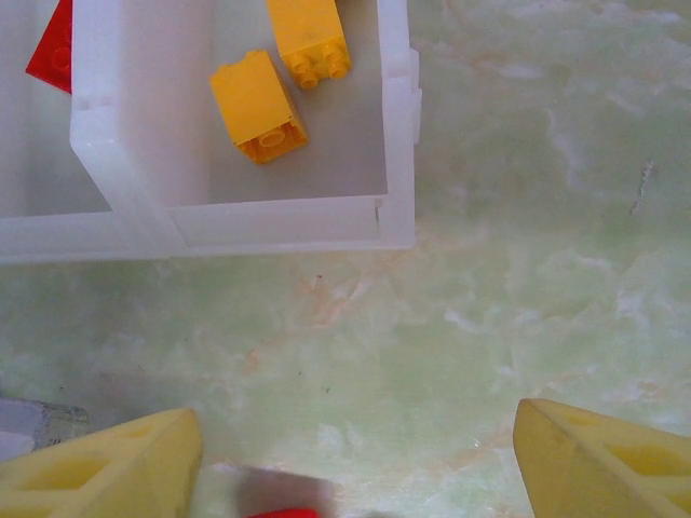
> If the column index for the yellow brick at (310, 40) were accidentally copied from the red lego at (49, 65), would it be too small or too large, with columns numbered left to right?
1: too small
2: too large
1
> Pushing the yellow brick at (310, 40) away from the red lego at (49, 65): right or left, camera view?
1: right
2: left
1
